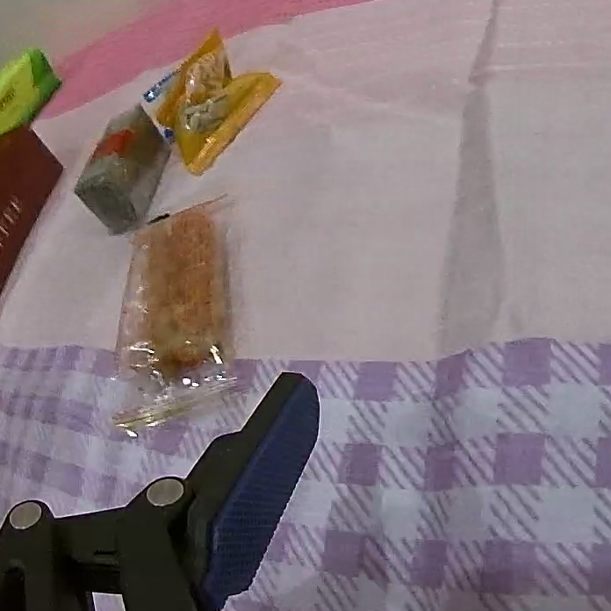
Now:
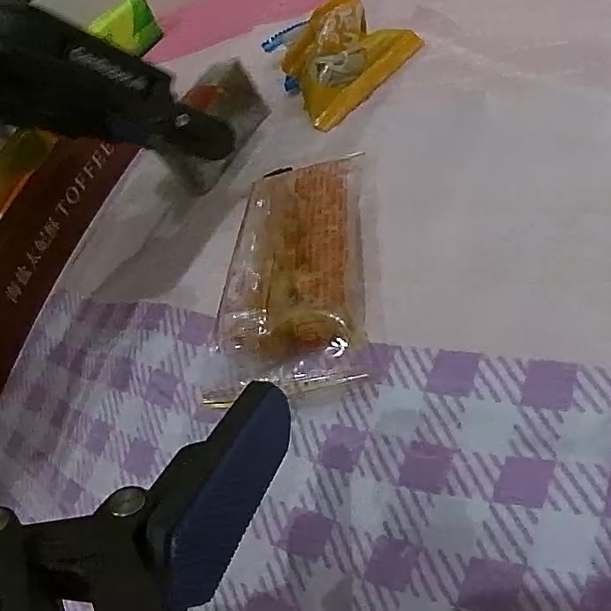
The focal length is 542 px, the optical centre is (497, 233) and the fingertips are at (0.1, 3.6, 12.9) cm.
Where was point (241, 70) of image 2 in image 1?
[145, 114]
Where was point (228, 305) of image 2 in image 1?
[124, 339]
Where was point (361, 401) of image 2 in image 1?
[233, 408]
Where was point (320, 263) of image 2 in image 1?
[192, 295]
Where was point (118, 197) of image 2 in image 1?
[29, 252]
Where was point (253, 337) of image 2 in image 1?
[146, 364]
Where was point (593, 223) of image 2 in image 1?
[426, 236]
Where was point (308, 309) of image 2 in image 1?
[185, 336]
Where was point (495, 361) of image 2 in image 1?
[333, 365]
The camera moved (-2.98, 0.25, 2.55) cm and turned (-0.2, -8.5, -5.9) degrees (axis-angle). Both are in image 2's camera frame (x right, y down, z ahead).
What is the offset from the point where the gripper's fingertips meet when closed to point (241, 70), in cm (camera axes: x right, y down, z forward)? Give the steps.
Match in image 1: (145, 114)
Lens distortion: too large to triangulate
Depth ≈ 23.6 cm
Right of the camera ≈ -12.5 cm
Down from the camera ≈ -8.0 cm
From the fingertips = (right, down, depth) - fingertips = (-12.5, -8.0, 23.6) - (0.1, 3.6, 12.9) = (-12.6, -11.6, 10.7) cm
Is that point where the fingertips would close? no
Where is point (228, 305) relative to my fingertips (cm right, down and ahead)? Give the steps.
Match in image 1: (124, 339)
Lens distortion: too large to triangulate
Depth ≈ 15.8 cm
Right of the camera ≈ -8.7 cm
Down from the camera ≈ 2.3 cm
From the fingertips = (right, down, depth) - fingertips = (-8.7, 2.3, 15.8) - (0.1, 3.6, 12.9) = (-8.8, -1.3, 2.9) cm
Is that point where the fingertips would close? no
